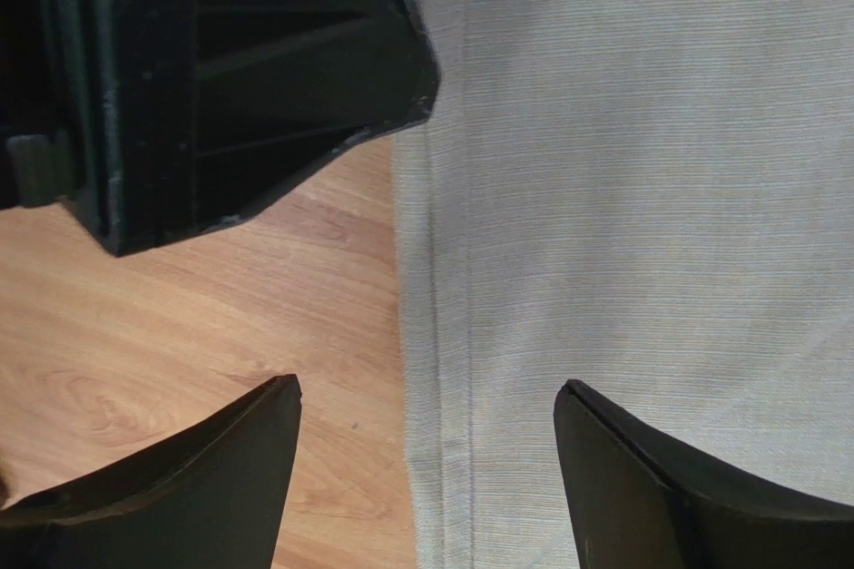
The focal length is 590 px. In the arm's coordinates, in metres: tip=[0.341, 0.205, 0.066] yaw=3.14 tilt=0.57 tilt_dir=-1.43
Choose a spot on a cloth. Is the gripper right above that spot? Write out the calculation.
Cloth: at (706, 175)
Spot straight below the gripper: (440, 328)
Error right in the picture ≈ 0.079 m
Error up in the picture ≈ 0.050 m
Picture right, in the arm's axes = (cos(yaw), sin(yaw)) = (cos(3.14), sin(3.14)) = (-1.000, 0.002)
Picture up, in the arm's axes = (-sin(yaw), cos(yaw)) = (-0.002, -1.000)
Move = error right × picture right + error up × picture up = 0.079 × (-1.000, 0.002) + 0.050 × (-0.002, -1.000) = (-0.079, -0.050) m
New position = tip + move = (0.341, 0.205) + (-0.079, -0.050) = (0.262, 0.155) m
Length of the move = √((-0.079)² + (-0.050)²) = 0.093 m
Lined up (within 0.02 m)? 0.093 ≥ 0.02, so no
